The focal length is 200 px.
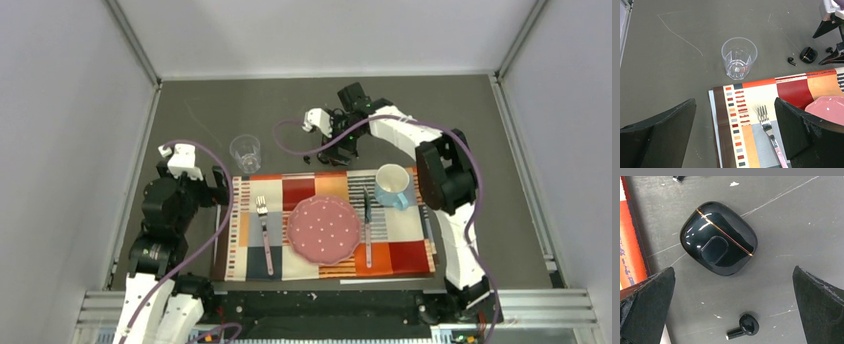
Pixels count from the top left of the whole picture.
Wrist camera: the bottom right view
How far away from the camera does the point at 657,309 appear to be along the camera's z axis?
0.397 ft

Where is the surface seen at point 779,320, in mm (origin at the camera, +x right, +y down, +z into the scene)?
(44, 56, 191)

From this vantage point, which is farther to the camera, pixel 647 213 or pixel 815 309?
pixel 647 213

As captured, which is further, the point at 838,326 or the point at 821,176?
the point at 821,176

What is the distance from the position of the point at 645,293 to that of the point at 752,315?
0.109m

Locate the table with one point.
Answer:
[832,198]

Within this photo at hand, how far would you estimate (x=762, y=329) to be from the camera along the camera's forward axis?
0.633ft

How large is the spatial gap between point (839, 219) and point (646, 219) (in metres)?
0.155

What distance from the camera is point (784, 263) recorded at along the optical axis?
0.571 feet

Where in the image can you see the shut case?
[719,246]

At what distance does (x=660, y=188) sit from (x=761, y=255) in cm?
9.4

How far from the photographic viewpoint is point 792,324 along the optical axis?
195 millimetres

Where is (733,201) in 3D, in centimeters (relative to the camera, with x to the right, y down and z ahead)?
(0.2, -4.5, 15.4)

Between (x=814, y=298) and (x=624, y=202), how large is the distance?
0.134m

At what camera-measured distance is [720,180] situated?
0.487ft

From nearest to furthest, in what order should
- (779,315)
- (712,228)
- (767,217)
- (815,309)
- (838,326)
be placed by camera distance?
(838,326) → (815,309) → (712,228) → (767,217) → (779,315)

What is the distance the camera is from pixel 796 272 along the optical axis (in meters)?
0.144

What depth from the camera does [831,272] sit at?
0.181 meters

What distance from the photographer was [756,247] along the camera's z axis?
153 millimetres
